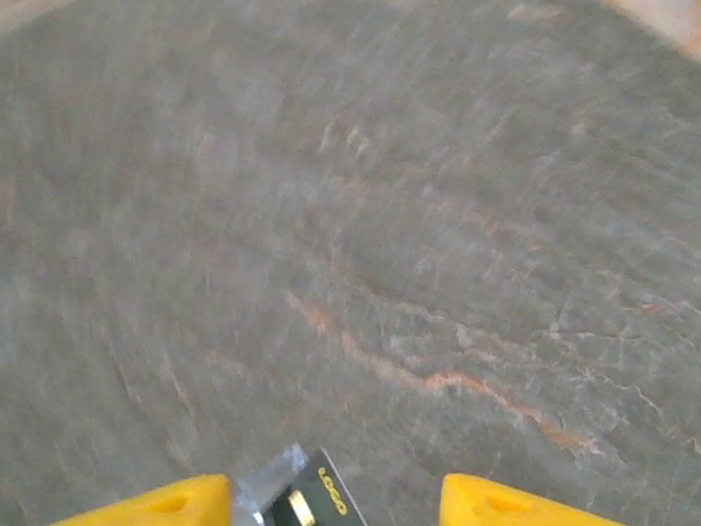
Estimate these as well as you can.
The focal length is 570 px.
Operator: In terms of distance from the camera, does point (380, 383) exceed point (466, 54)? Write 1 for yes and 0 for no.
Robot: 0
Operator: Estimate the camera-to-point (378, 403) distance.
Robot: About 29.4cm
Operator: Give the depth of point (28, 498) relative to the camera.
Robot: About 28.4cm
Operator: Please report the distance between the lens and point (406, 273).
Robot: About 33.0cm
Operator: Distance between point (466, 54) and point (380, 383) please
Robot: About 24.8cm
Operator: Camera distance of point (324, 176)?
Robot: About 36.9cm
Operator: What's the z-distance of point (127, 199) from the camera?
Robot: About 37.4cm
